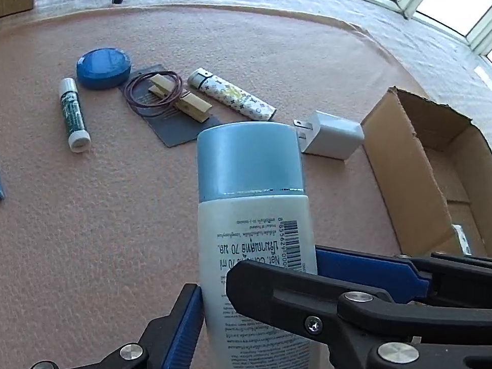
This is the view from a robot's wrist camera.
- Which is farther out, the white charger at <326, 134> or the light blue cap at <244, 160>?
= white charger
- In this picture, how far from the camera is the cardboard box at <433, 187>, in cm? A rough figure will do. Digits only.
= 22
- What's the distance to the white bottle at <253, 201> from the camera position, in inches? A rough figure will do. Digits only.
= 4
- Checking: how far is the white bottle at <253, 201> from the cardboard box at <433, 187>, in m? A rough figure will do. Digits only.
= 0.17
